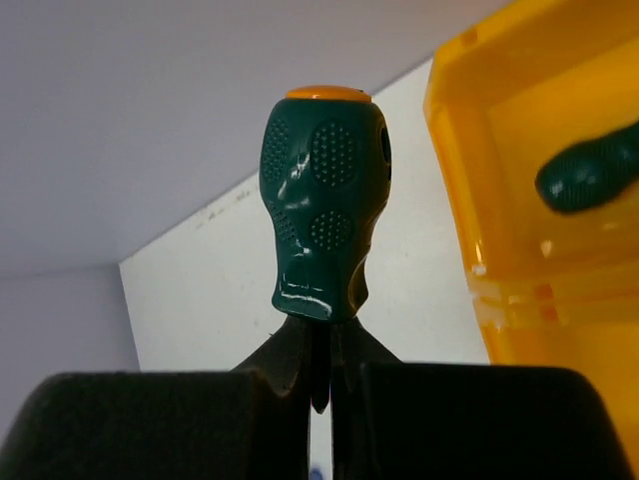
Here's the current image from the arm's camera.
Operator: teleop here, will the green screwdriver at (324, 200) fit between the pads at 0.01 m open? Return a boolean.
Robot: false
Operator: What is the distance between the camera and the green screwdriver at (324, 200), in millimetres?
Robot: 96 mm
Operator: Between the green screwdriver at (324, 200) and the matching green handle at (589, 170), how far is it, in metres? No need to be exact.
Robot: 0.15 m
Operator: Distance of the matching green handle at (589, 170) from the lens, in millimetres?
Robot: 181 mm
